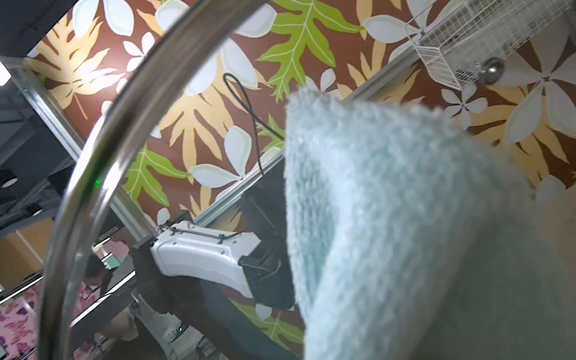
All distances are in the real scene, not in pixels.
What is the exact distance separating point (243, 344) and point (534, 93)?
73.1 centimetres

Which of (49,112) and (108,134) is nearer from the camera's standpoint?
(108,134)

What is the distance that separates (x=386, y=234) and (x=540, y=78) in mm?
817

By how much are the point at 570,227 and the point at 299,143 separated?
70.4 centimetres

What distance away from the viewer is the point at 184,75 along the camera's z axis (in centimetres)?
8.1

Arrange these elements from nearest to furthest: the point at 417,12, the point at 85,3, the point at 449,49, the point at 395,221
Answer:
the point at 395,221
the point at 449,49
the point at 417,12
the point at 85,3

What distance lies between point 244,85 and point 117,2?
33.5 cm

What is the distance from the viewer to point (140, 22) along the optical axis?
79.6 centimetres

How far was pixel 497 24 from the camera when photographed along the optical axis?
0.510 m

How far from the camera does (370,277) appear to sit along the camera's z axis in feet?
0.206

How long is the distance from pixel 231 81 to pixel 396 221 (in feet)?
2.534

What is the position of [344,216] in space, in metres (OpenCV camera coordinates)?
(0.012, 0.007, 0.067)

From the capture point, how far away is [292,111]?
8.3cm

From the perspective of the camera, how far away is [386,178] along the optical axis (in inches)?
2.45

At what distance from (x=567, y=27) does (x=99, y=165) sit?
0.873 m

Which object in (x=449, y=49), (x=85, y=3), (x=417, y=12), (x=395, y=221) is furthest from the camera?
(x=85, y=3)

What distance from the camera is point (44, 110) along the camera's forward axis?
856 mm

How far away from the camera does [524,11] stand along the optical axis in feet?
1.618

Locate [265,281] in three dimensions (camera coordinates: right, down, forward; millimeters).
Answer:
(-22, 104, 394)

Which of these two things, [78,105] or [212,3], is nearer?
[212,3]

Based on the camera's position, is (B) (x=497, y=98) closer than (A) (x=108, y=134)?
No

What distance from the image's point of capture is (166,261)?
525 mm

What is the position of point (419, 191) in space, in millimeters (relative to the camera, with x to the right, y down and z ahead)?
(24, 2, 60)
